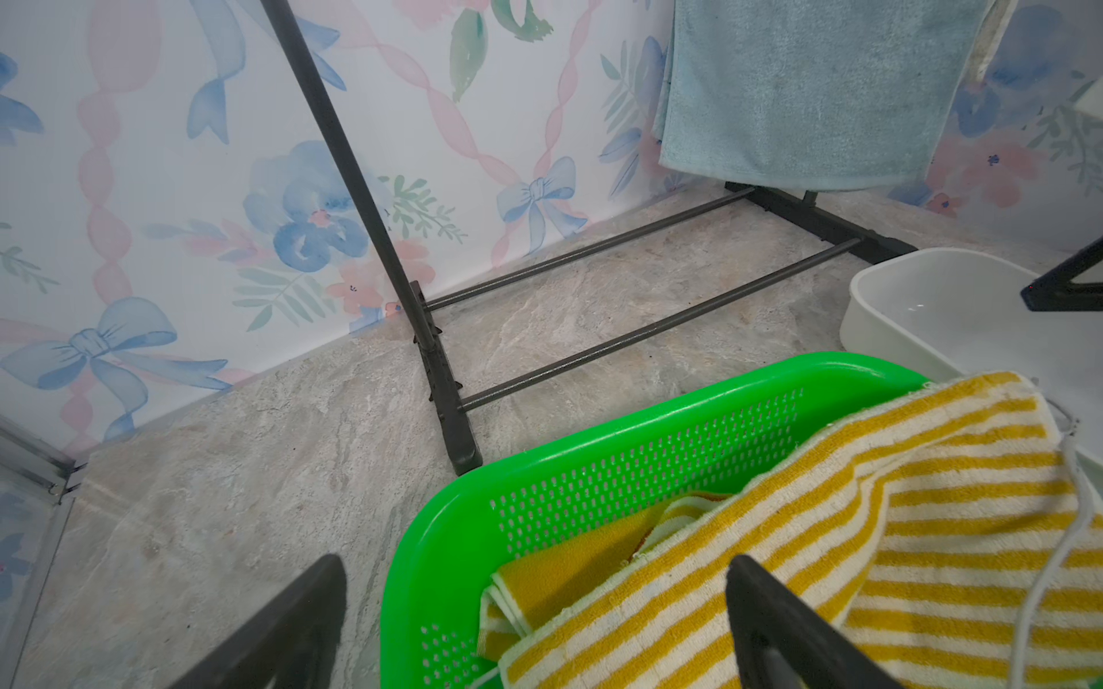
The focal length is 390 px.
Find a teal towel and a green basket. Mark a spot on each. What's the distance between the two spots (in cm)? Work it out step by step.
Teal towel: at (806, 96), depth: about 42.5 cm
Green basket: at (714, 436), depth: about 28.3 cm
Difference across the image: about 36.1 cm
Depth difference = 42.5 - 28.3 = 14.2 cm
Total distance = sqrt(difference across the image^2 + depth difference^2) = sqrt(36.1^2 + 14.2^2) = 38.8 cm
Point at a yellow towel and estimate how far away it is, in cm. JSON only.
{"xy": [909, 520], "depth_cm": 23.3}
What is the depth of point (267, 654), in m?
0.068
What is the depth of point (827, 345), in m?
0.419
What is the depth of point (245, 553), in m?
0.340
